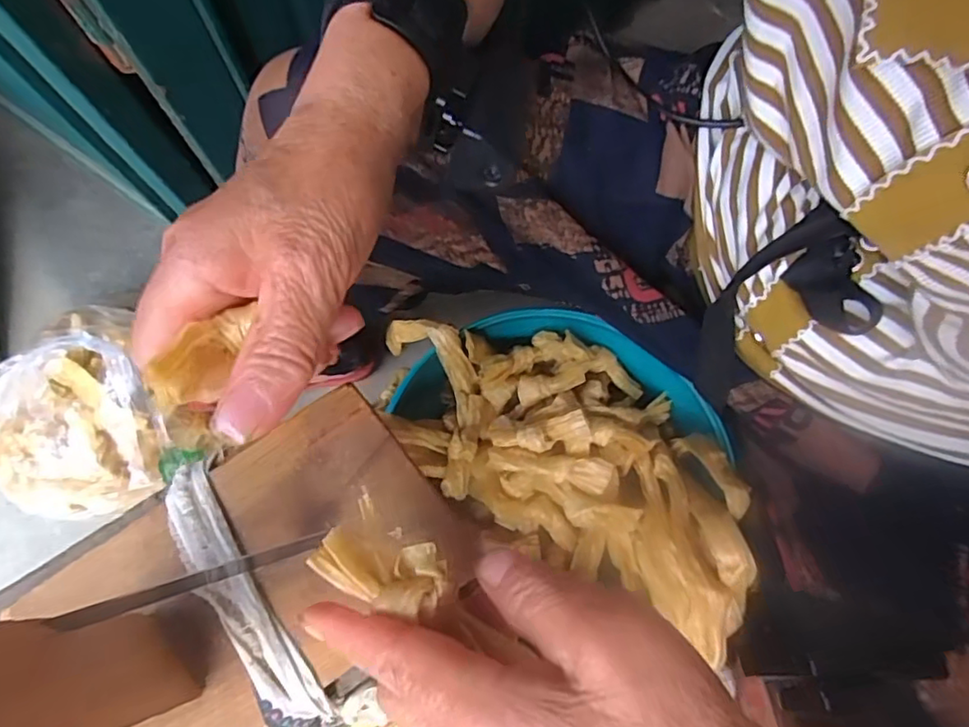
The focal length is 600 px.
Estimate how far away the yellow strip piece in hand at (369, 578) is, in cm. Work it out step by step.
Opposite edges: (306, 560), (450, 588)
Real size ~ 5.0 cm
Size in pixels = sqrt((450 - 306)**2 + (588 - 560)**2) = 147 px
Distance = focal length * real size / size in pixels = 600 * 5.0 / 147 = 20.4 cm
